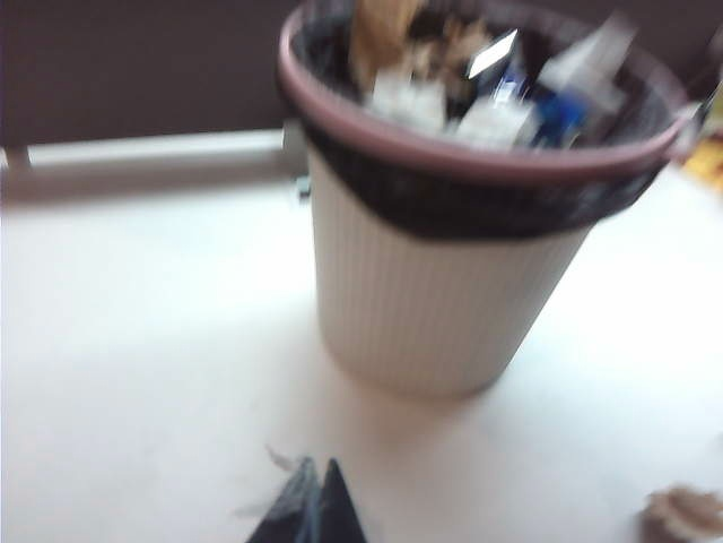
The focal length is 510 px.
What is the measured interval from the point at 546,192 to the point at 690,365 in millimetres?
348

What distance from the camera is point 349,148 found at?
0.268m

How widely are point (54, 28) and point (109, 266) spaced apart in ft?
0.848

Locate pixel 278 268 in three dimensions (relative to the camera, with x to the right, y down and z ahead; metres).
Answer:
(-0.096, -0.004, 0.532)

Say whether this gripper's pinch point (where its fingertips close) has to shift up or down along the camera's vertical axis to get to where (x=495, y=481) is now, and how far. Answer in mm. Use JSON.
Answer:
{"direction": "down", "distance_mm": 117}

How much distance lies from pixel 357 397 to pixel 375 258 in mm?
148

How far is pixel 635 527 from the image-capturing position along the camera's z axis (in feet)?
1.204

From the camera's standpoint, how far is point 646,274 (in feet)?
1.903

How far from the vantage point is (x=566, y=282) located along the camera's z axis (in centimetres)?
55.7

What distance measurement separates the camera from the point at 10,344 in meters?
0.433

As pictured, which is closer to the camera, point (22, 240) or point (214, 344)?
point (214, 344)

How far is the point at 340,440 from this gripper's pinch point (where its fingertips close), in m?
0.315

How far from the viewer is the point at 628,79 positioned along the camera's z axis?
13.73 inches

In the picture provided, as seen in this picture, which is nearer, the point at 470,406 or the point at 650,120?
the point at 650,120

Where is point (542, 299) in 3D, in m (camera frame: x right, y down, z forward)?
(0.122, 0.019, 0.365)

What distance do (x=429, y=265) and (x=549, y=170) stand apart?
94 mm

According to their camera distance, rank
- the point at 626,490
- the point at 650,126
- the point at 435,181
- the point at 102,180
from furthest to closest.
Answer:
the point at 102,180, the point at 626,490, the point at 650,126, the point at 435,181

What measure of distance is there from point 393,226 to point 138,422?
0.256 meters

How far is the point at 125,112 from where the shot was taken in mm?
615

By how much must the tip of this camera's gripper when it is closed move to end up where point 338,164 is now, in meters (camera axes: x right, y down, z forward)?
(-0.009, -0.098, 0.190)

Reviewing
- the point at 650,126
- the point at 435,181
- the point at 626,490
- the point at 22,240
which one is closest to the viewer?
the point at 435,181

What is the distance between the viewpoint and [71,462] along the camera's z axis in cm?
36.5

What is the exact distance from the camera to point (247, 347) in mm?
453

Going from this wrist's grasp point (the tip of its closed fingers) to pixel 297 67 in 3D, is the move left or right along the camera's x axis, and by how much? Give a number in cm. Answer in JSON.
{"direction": "left", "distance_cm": 3.2}

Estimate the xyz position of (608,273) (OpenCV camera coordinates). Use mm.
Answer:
(265, 0, 576)

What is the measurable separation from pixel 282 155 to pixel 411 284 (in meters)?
0.424

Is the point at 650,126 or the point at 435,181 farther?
the point at 650,126
